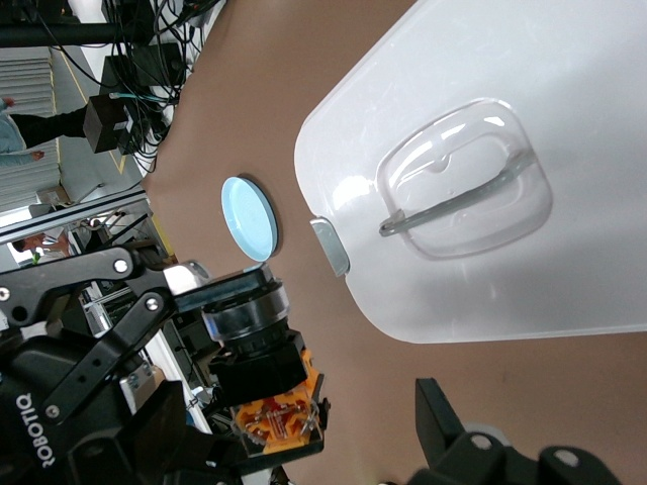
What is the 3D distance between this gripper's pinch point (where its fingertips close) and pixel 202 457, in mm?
62

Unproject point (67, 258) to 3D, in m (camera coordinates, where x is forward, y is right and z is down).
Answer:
(0.154, -0.102, 0.006)

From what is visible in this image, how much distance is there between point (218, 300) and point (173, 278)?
0.074ft

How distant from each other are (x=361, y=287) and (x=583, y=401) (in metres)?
0.284

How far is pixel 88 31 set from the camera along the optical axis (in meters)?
0.844

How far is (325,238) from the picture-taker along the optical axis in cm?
39.5

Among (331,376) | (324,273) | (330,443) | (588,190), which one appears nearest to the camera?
(588,190)

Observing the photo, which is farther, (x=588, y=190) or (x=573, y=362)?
(x=573, y=362)

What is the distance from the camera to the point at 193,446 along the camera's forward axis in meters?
0.183

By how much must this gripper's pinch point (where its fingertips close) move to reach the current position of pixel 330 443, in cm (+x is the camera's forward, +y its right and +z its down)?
(79.9, 2.1, 43.3)

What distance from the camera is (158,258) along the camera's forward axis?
0.564ft

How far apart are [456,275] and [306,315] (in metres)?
0.538

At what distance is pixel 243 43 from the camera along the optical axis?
2.085 ft

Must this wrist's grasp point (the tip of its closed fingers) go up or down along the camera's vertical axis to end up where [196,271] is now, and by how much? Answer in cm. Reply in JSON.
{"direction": "up", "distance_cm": 4.8}

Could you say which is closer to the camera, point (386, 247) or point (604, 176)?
point (604, 176)

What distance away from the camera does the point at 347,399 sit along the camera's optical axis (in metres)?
0.815

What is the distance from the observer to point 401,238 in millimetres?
332

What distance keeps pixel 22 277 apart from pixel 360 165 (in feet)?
0.812

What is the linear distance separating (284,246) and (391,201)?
1.546ft

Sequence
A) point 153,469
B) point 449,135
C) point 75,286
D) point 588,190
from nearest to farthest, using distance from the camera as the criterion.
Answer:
point 153,469
point 75,286
point 588,190
point 449,135

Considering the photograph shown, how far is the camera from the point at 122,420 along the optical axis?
0.156 metres

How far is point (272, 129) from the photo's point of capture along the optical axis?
663 mm

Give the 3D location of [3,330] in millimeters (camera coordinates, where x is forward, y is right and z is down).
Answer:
(157, -131, 35)

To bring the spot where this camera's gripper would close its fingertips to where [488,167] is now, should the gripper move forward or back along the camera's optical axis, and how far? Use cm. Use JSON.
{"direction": "forward", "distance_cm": 9.1}

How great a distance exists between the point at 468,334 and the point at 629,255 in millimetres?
137

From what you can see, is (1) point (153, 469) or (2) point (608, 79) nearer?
(1) point (153, 469)

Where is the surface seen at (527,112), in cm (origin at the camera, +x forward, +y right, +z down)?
(22.6, 11.7, -7.7)
